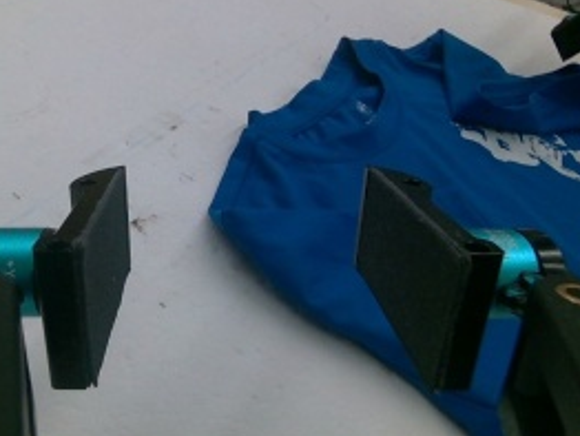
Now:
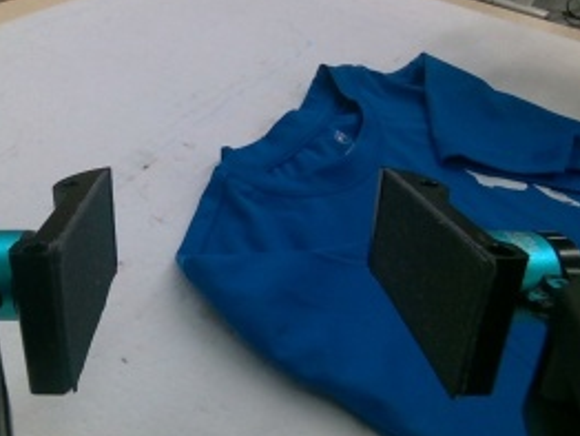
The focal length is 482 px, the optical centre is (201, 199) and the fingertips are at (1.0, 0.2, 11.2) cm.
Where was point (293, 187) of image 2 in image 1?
[317, 152]
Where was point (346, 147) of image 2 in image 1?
[367, 117]
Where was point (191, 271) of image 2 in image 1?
[224, 223]
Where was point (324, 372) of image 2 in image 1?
[354, 320]
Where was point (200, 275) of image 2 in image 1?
[234, 226]
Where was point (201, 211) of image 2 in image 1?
[230, 171]
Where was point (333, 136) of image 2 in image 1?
[355, 106]
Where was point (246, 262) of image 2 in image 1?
[277, 217]
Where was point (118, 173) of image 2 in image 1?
[146, 134]
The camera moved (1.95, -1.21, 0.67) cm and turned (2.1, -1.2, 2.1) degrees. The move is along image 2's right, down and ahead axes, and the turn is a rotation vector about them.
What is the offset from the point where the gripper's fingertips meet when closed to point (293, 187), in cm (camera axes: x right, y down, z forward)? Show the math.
Match in image 1: (317, 152)
Lens distortion: small
Corrected for the turn = (317, 152) rotated by (-2.1, 1.2, -2.1) degrees = (326, 165)
Parallax in x = 326 − 293 = 33 px
Pixels from centre = 326 − 201 = 125 px
Depth = (focal length × move right − pixels from centre × move ahead) / parallax = (482 × 1.95 − 125 × 0.67) / 33 = (939.9 − 83.75) / 33 = 856.15 / 33 = 25.9 cm
Right of the camera = (x − centre x) × depth / focal length = (293 − 201) × 25.9 / 482 = 4.9 cm
Down from the camera = (y − centre y) × depth / focal length = (187 − 199) × 25.9 / 482 = -0.6 cm
Offset = (right, down, depth) − fingertips = (4.9, -0.6, 25.9) − (1.0, 0.2, 11.2) = (3.9, -0.8, 14.7) cm
Between the fingers? no
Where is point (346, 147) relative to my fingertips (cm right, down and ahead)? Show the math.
Match in image 1: (367, 117)
Lens distortion: small
Corrected for the turn = (367, 117) rotated by (-2.1, 1.2, -2.1) degrees = (375, 128)
Parallax in x = 375 − 346 = 29 px
Pixels from centre = 375 − 201 = 174 px
Depth = (focal length × move right − pixels from centre × move ahead) / parallax = (482 × 1.95 − 174 × 0.67) / 29 = (939.9 − 116.58) / 29 = 823.32 / 29 = 28.4 cm
Right of the camera = (x − centre x) × depth / focal length = (346 − 201) × 28.4 / 482 = 8.5 cm
Down from the camera = (y − centre y) × depth / focal length = (147 − 199) × 28.4 / 482 = -3.1 cm
Offset = (right, down, depth) − fingertips = (8.5, -3.1, 28.4) − (1.0, 0.2, 11.2) = (7.5, -3.3, 17.2) cm
Between the fingers? no
